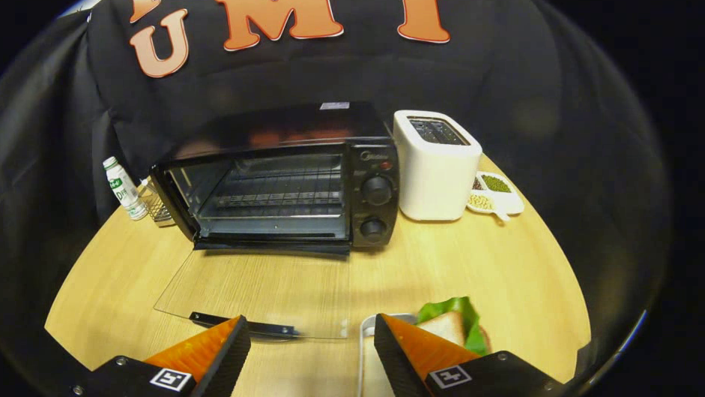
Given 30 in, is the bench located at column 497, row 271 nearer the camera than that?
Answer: yes
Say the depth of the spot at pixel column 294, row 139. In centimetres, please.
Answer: 27.3 cm
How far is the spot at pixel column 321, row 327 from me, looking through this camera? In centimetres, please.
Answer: 26.4 cm
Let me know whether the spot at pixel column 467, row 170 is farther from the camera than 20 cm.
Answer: yes
